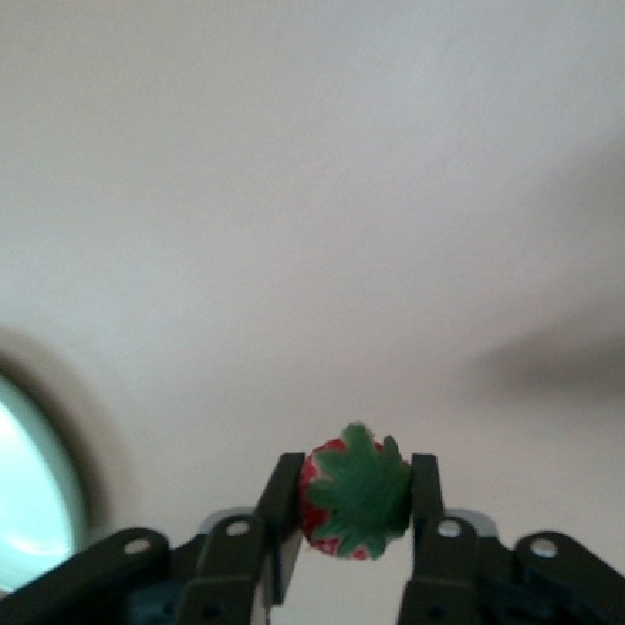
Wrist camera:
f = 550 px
Side to side, the width of the strawberry seen at <354, 479> is about 3 centimeters.
Relative to the camera, the strawberry seen at <354, 479> sits at a depth of 14 centimeters.
